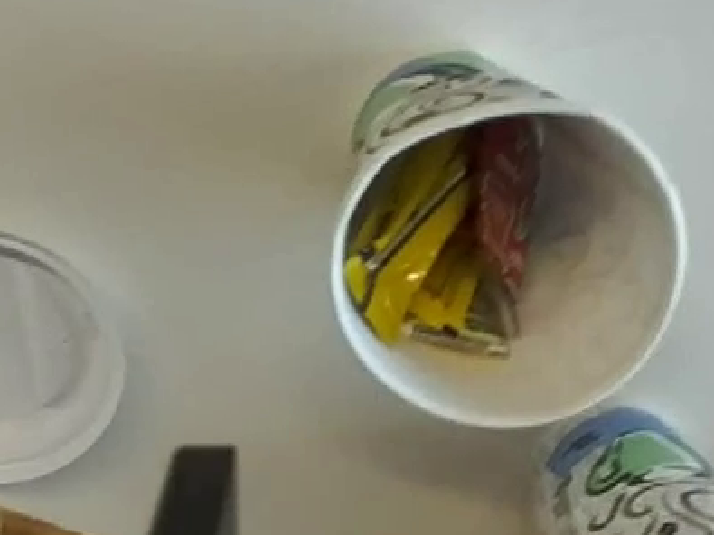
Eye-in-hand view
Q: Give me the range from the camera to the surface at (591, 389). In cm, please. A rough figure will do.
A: Estimated at 34 cm.
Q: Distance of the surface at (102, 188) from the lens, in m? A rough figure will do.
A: It's roughly 0.43 m from the lens.
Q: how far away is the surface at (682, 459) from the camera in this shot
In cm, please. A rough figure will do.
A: 42 cm or so.
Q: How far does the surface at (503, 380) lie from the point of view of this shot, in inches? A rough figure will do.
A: That's 14 in.
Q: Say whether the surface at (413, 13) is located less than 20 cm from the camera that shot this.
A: no
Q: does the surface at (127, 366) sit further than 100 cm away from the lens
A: no
